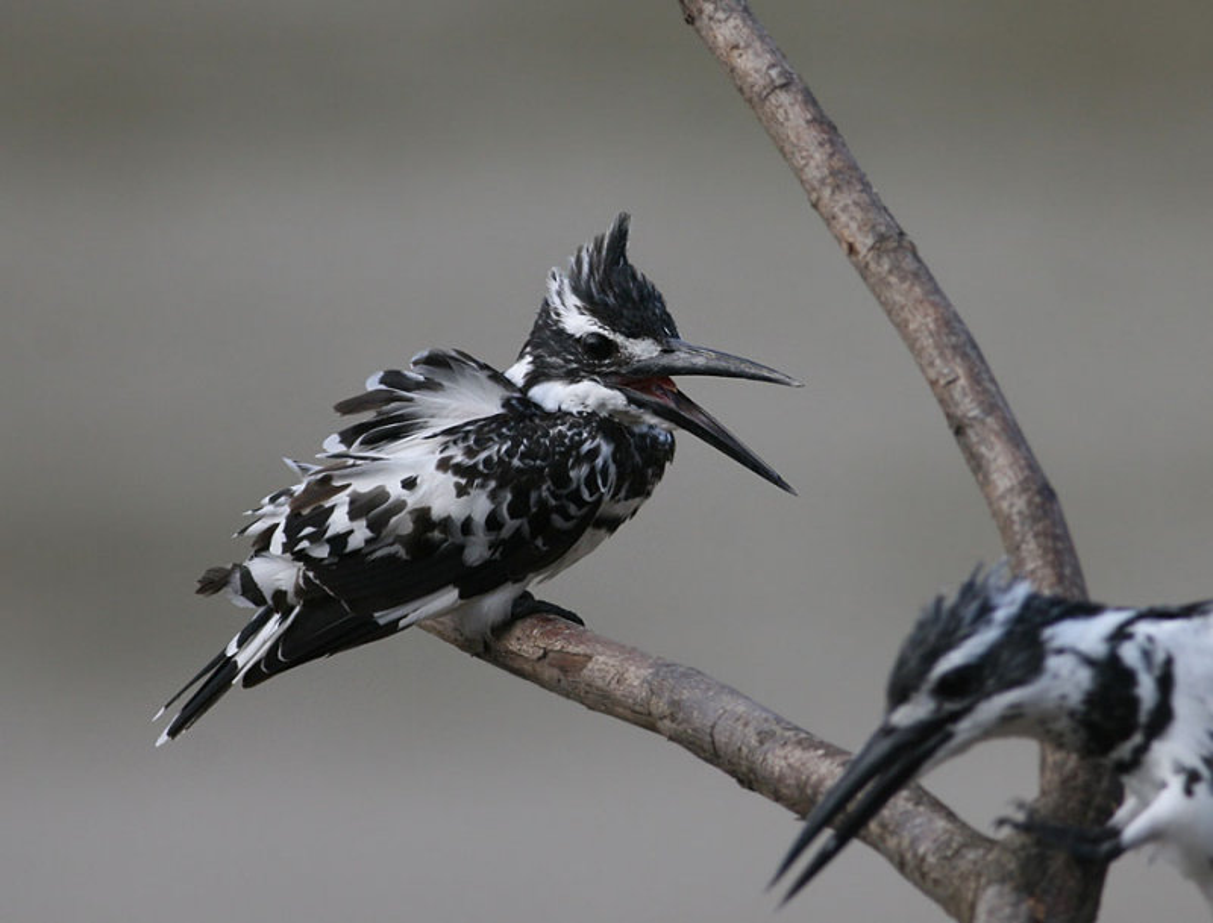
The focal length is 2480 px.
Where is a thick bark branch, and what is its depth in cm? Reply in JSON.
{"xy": [734, 743], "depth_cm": 66.2}
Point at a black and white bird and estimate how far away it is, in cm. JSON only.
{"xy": [472, 478], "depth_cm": 78.9}
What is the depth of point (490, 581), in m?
0.797
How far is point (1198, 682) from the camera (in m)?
0.562
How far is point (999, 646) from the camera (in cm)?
54.1
